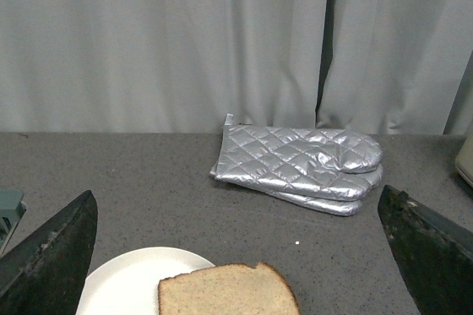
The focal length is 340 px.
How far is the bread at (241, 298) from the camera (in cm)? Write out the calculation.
Real size ≈ 13.6 cm
Edge pixels: (159, 298), (295, 298)
Size in the image = 295 - 159 = 136 px
Distance = focal length * real size / size in the image = 340 * 13.6 / 136 = 34.0 cm
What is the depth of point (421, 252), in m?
0.08
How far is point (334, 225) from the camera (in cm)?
45.7
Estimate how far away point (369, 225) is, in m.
0.46
